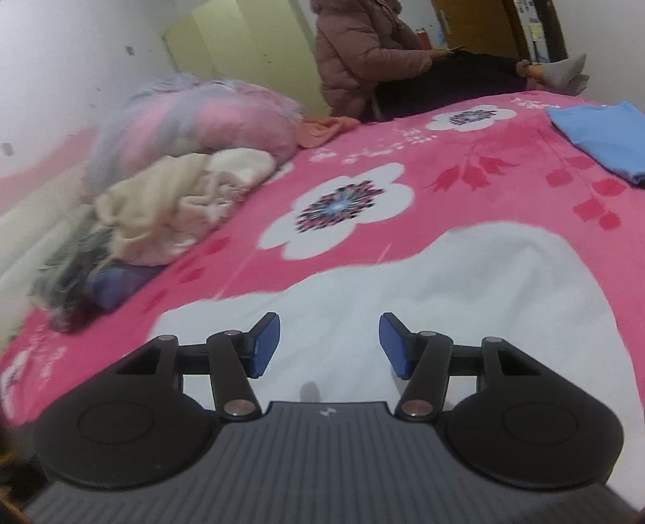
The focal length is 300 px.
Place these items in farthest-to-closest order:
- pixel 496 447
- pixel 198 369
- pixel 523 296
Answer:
pixel 523 296 → pixel 198 369 → pixel 496 447

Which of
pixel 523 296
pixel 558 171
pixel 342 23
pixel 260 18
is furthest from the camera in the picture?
pixel 260 18

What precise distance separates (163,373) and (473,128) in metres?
0.664

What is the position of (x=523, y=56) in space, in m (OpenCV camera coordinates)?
(1.655, -1.639, 1.757)

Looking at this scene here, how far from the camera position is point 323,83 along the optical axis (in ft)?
3.165

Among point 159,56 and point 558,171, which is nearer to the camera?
point 558,171

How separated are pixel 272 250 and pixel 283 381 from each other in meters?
0.258

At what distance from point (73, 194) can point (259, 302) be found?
1.364m

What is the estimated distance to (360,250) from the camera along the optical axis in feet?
1.122

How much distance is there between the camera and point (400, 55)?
755 mm

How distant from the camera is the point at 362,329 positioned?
0.201m

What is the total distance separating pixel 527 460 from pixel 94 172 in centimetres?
120.0

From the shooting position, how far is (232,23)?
1.679 m

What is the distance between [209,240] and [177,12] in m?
2.896

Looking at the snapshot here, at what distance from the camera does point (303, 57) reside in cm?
182.1

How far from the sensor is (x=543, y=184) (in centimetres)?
30.7

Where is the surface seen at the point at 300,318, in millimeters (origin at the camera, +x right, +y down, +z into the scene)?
(-22, 54, 235)

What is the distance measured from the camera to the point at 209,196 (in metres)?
0.599

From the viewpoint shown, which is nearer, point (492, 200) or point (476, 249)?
point (476, 249)

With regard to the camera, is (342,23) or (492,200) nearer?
(492,200)

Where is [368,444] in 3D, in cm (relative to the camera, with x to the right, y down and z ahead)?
(0.7, 3.6, 4.7)

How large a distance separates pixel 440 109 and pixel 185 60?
210.5 cm

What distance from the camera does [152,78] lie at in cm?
168.7
